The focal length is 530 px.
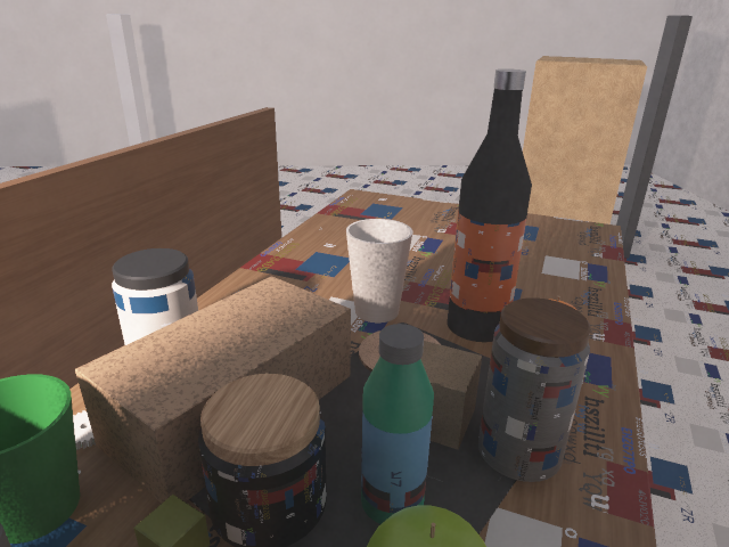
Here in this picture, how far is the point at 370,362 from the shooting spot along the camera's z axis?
1.912 feet

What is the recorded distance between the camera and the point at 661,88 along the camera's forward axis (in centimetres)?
224.7

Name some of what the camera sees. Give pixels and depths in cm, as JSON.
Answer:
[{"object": "jar", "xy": [153, 291], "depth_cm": 52.6}, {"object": "bottle", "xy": [491, 219], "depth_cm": 56.5}]

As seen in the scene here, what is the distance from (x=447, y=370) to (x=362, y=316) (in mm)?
217

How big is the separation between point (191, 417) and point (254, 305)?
0.503 feet

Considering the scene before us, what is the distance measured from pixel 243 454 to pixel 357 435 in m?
0.168

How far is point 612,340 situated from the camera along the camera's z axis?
64.2cm

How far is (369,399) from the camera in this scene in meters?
0.365

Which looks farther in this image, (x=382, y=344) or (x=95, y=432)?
(x=95, y=432)

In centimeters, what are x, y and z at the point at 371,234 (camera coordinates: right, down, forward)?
(1.0, -5.1, 68.2)

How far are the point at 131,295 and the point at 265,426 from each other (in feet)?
0.808

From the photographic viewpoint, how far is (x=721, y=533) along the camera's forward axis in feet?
3.958

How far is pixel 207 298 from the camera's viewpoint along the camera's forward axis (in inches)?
28.29

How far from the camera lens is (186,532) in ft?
1.186

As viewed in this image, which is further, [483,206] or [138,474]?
[483,206]

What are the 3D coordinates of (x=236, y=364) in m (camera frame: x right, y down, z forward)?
(-0.107, 0.076, 0.444)

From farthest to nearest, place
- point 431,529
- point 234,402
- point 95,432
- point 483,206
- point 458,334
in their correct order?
point 458,334, point 483,206, point 95,432, point 234,402, point 431,529

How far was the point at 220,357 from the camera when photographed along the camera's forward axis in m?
0.452
